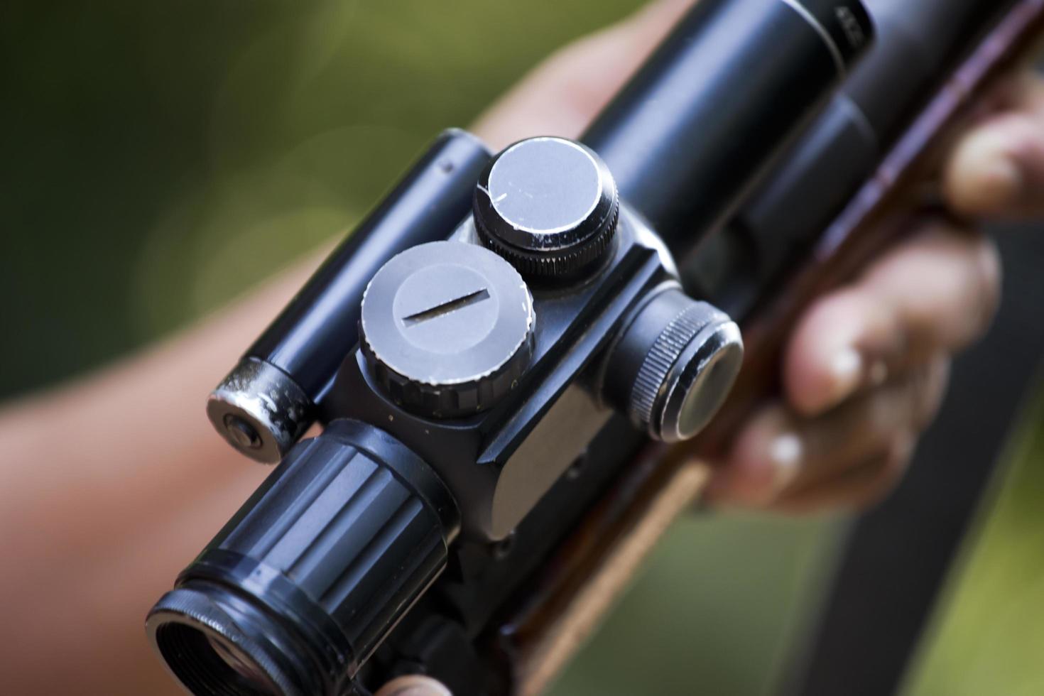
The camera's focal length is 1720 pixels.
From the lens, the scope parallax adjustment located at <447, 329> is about 256 millimetres away.
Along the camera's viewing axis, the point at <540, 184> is 265 millimetres out.
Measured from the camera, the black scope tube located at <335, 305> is 275 millimetres away.
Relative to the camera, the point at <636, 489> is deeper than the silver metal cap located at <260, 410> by 63 millimetres.
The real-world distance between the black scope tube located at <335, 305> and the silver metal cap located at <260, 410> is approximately 21 millimetres.
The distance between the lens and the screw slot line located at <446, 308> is 256 millimetres.
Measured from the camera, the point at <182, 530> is 391 millimetres away.
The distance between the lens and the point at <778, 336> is 366 millimetres.
